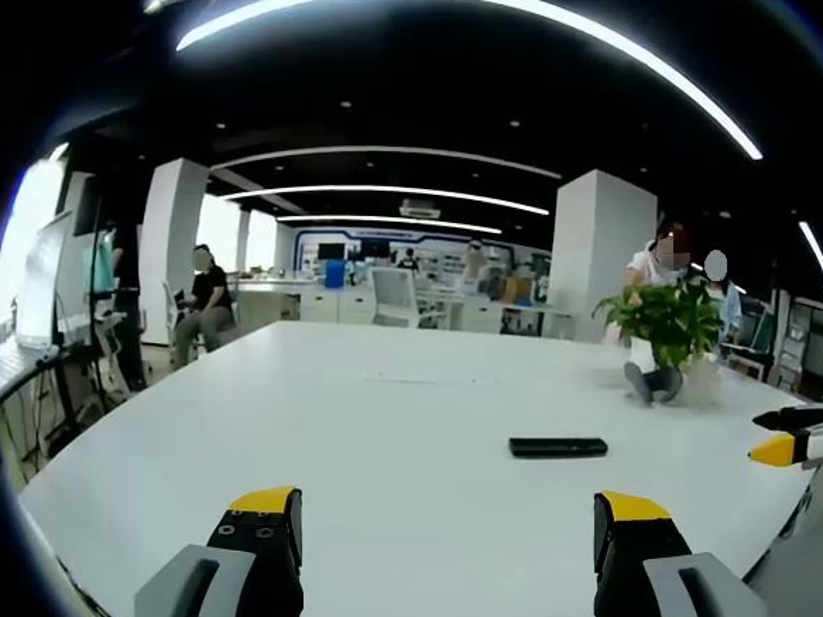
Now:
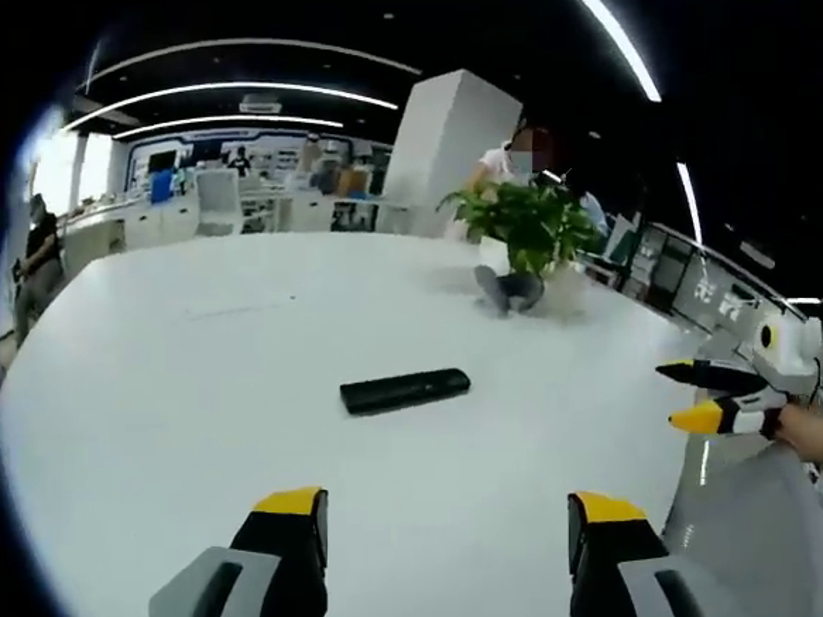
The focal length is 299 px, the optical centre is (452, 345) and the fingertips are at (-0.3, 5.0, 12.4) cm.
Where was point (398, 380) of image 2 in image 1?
[553, 440]
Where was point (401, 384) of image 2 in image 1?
[555, 443]
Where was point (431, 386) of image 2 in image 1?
[576, 447]
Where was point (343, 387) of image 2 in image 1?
[512, 439]
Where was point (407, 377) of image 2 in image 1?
[560, 440]
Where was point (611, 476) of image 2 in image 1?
[723, 532]
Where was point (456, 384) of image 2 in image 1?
[596, 449]
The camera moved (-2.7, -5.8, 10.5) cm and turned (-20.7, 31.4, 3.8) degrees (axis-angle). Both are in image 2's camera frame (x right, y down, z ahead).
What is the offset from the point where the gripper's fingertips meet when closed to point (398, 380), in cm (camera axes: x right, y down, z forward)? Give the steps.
In image 1: (553, 440)
Lens distortion: too large to triangulate
Depth by eye ≈ 32.0 cm
Right of the camera = (x − centre x) × depth ÷ focal length = (398 − 452) × 32.0 ÷ 299 = -5.8 cm
Down from the camera = (y − centre y) × depth ÷ focal length = (380 − 345) × 32.0 ÷ 299 = 3.7 cm
Offset = (right, down, depth) − fingertips = (-5.8, 3.7, 32.0) − (-0.3, 5.0, 12.4) = (-5.5, -1.3, 19.6) cm
Would closing now pinch that exact spot? no
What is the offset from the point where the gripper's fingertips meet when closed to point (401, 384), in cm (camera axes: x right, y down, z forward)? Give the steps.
In image 1: (555, 443)
Lens distortion: too large to triangulate
Depth by eye ≈ 31.5 cm
Right of the camera = (x − centre x) × depth ÷ focal length = (401 − 452) × 31.5 ÷ 299 = -5.4 cm
Down from the camera = (y − centre y) × depth ÷ focal length = (384 − 345) × 31.5 ÷ 299 = 4.1 cm
Offset = (right, down, depth) − fingertips = (-5.4, 4.1, 31.5) − (-0.3, 5.0, 12.4) = (-5.1, -0.9, 19.1) cm
Would closing now pinch that exact spot? no
